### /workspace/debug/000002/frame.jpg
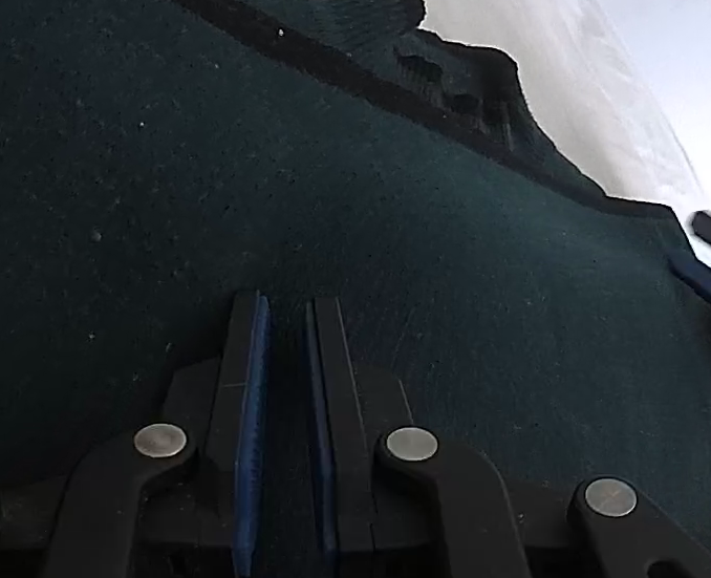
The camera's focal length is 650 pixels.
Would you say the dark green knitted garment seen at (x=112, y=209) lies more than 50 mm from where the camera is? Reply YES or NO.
YES
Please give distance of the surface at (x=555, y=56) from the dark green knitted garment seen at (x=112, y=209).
About 433 mm
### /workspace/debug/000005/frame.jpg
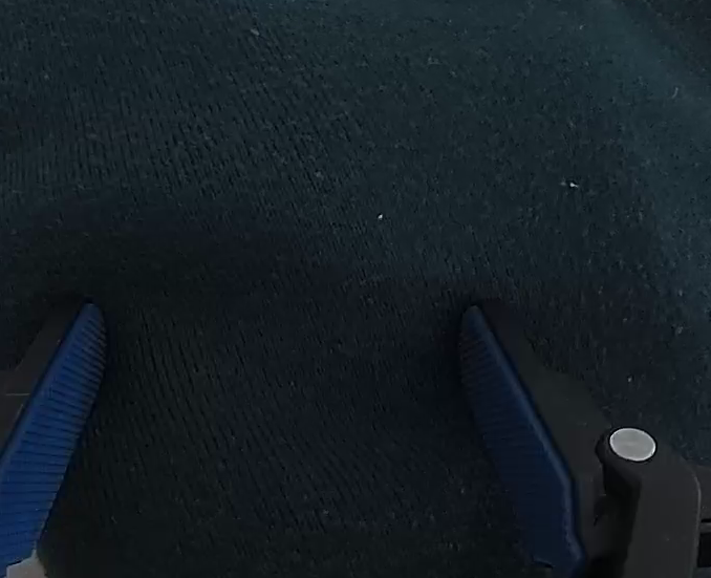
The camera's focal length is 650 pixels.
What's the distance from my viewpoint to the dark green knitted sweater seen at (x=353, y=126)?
About 122 mm
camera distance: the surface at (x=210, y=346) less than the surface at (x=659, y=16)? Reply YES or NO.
YES
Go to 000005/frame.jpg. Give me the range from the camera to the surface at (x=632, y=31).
About 149 mm
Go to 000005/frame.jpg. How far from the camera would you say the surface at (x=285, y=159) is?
About 116 mm
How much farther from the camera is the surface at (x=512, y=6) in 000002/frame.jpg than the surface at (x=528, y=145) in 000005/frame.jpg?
303 mm
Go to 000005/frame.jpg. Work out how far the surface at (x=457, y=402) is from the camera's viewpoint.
About 116 mm
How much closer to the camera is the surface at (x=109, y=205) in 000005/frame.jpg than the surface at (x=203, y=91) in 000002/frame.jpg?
39 mm
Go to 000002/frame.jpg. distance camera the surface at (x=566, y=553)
About 78 mm
